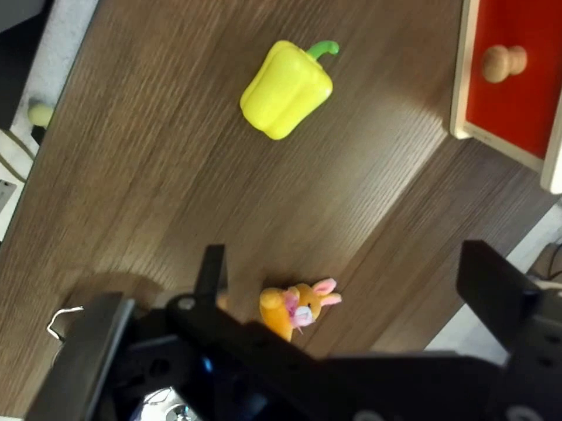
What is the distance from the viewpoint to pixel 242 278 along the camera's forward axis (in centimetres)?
38.9

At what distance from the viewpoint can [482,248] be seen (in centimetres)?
14.9

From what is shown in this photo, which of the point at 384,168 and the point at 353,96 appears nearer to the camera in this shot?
the point at 353,96

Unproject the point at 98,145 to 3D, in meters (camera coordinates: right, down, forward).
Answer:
(-0.128, -0.045, 0.300)

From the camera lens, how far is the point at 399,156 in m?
0.364

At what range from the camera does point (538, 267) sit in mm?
1206

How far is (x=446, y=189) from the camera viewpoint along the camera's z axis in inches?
15.50

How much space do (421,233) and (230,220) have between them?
0.610 feet

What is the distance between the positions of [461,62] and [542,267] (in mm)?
1079

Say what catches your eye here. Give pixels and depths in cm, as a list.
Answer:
- table [149, 146]: 30.9 cm
- plush rabbit [291, 304]: 38.0 cm
- yellow pepper [286, 91]: 27.6 cm

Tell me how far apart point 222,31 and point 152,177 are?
0.116 m

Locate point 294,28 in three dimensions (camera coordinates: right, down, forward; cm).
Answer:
(0.9, -12.4, 29.3)

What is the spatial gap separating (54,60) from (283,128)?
23.49 inches

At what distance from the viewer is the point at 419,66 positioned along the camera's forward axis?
32.8 centimetres

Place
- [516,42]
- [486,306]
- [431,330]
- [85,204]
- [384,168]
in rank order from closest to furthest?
[486,306], [516,42], [85,204], [384,168], [431,330]

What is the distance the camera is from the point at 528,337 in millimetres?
92

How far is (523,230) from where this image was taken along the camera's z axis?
0.442 meters

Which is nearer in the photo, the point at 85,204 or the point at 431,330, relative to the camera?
the point at 85,204
